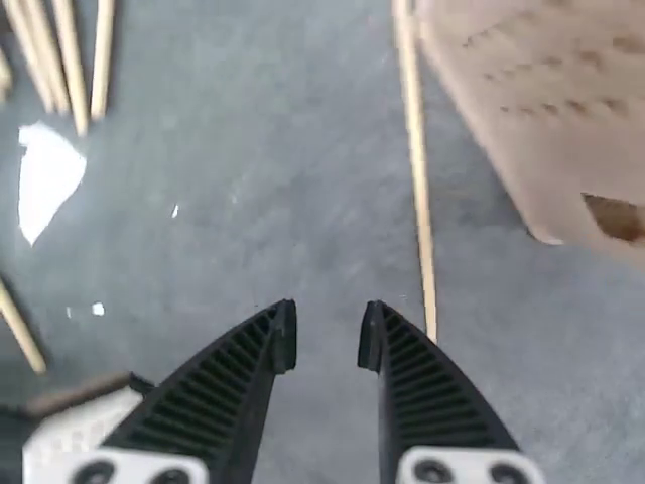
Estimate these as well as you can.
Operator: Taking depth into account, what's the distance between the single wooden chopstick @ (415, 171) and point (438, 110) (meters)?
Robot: 0.031m
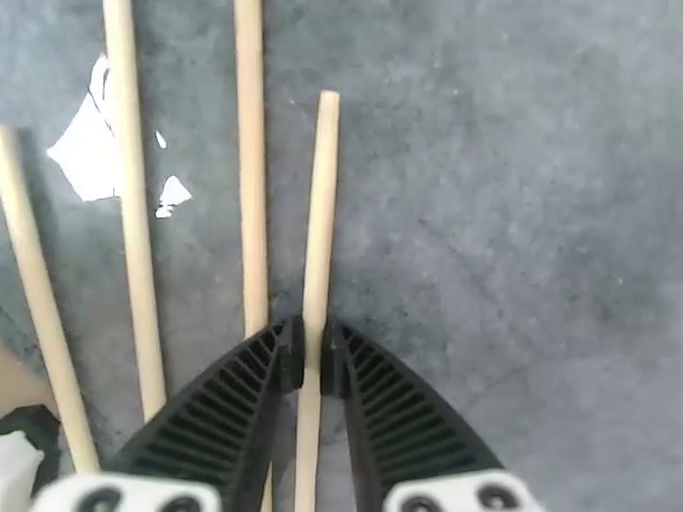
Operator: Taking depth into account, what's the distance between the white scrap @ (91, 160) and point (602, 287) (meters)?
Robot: 0.143m
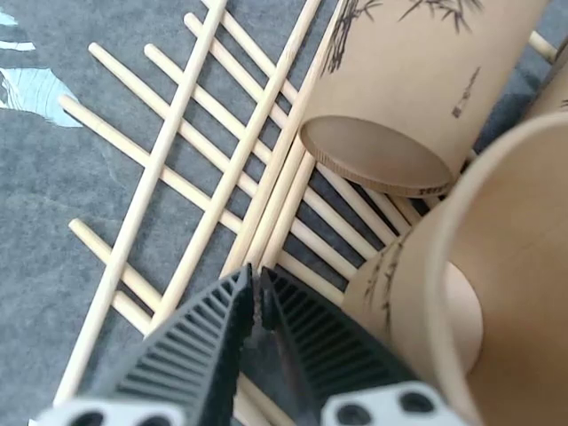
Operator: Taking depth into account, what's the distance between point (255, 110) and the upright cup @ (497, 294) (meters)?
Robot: 0.114m
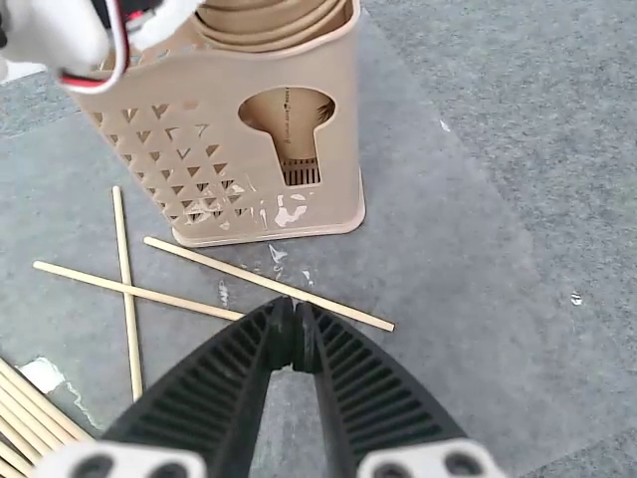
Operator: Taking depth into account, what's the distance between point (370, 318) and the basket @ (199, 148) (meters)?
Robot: 0.147m
